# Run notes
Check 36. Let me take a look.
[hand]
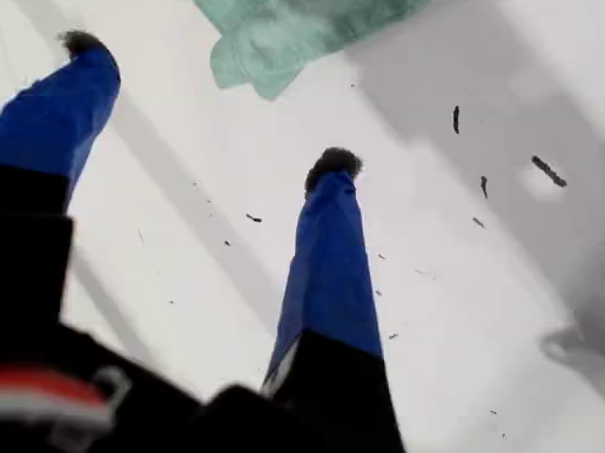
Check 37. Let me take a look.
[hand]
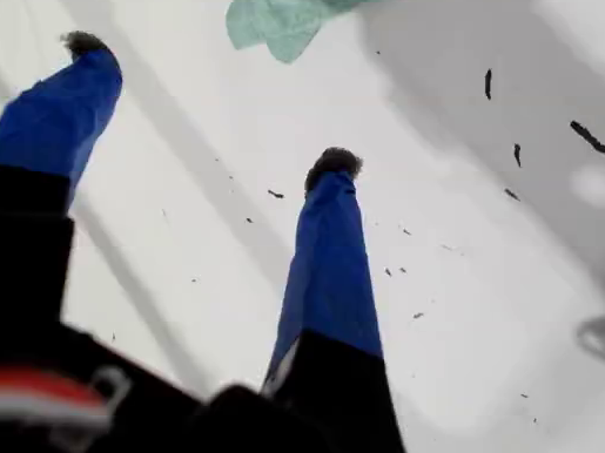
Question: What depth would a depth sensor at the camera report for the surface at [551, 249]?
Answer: roughly 0.212 metres

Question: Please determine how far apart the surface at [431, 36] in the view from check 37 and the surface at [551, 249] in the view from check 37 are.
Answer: roughly 0.089 metres

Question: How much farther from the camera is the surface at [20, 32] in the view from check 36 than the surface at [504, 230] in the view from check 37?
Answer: 0.153 metres

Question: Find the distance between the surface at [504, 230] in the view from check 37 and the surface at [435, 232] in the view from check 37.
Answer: roughly 0.029 metres

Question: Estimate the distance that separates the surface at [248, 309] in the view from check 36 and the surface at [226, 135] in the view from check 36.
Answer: roughly 0.103 metres

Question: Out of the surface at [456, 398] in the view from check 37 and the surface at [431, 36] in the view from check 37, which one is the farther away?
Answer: the surface at [456, 398] in the view from check 37

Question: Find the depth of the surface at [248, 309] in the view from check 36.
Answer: roughly 0.332 metres

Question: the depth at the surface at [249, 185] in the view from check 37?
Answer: roughly 0.306 metres

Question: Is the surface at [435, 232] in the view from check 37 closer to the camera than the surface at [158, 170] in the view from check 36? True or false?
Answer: true

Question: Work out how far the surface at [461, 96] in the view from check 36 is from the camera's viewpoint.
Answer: roughly 0.210 metres

